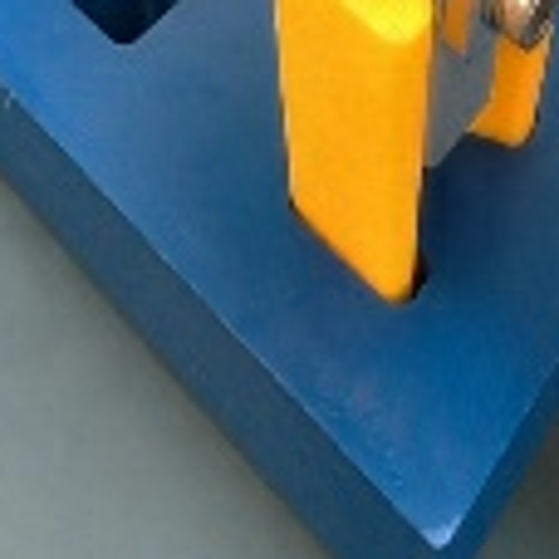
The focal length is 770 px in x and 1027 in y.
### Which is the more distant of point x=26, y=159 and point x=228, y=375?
point x=26, y=159

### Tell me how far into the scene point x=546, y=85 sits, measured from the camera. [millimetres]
163 mm

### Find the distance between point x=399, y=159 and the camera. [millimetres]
124 mm

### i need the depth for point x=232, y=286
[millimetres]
146 mm

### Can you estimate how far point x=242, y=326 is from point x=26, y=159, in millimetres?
79 mm

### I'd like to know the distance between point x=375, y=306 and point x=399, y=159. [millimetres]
26 mm

